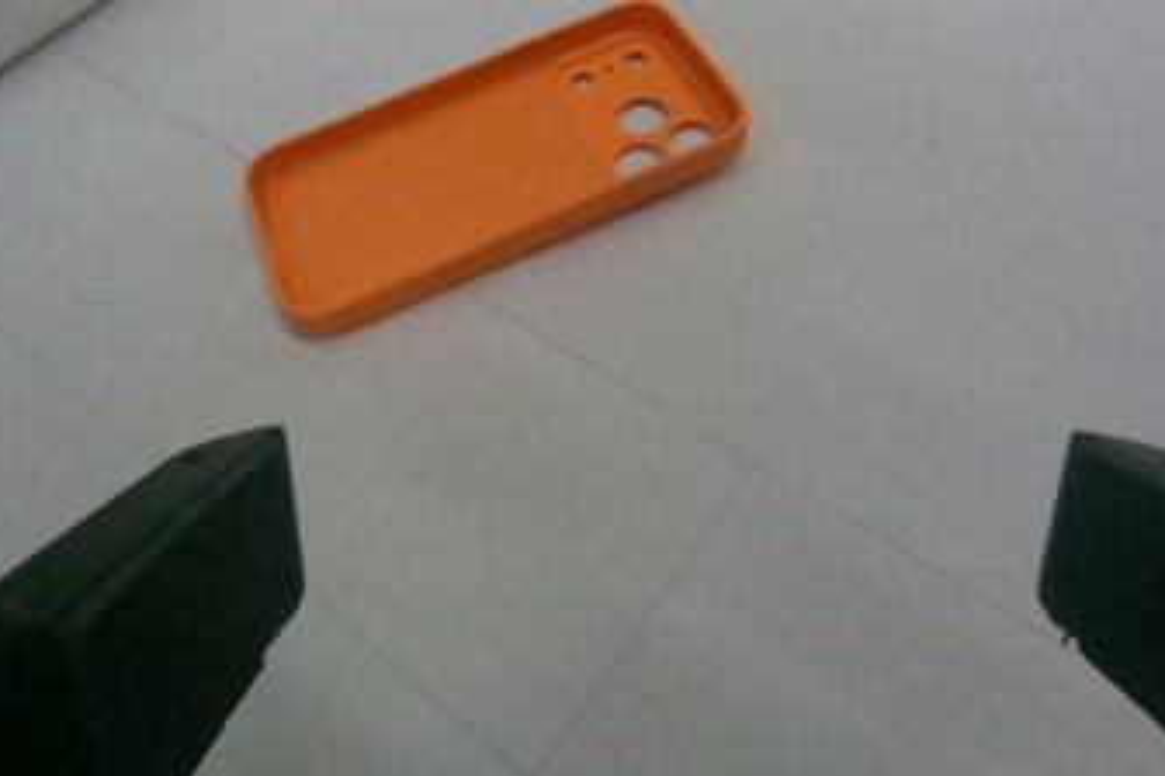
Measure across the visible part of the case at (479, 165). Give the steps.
Physical span: about 15.7 cm
Edge pixels: (265, 258), (711, 66)
Apparent span = sqrt((711 - 265)^2 + (258 - 66)^2) = 486 px
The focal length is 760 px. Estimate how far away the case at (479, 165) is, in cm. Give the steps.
Depth = focal length * physical span / apparent span = 760 * 15.7 / 486 = 24.6 cm
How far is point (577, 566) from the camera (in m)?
0.19
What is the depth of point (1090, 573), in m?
0.09
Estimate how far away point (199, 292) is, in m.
0.23
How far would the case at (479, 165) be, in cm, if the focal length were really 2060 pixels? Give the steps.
Depth = focal length * physical span / apparent span = 2060 * 15.7 / 486 = 66.5 cm
